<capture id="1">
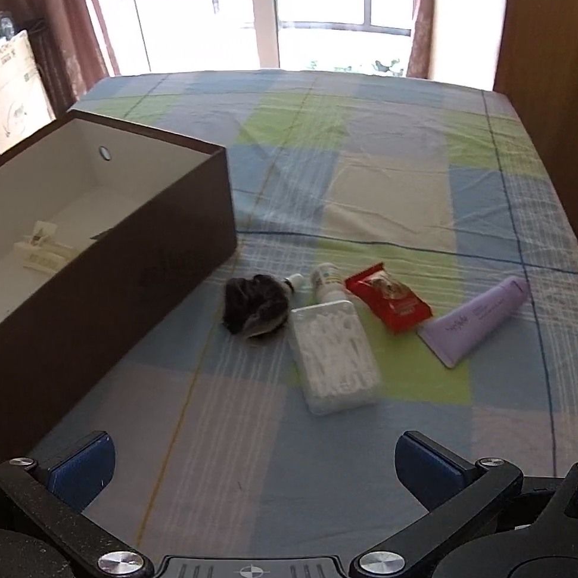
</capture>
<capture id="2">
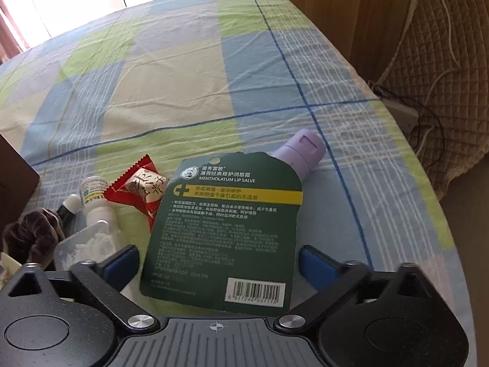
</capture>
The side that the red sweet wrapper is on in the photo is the left.
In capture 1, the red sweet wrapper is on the right.
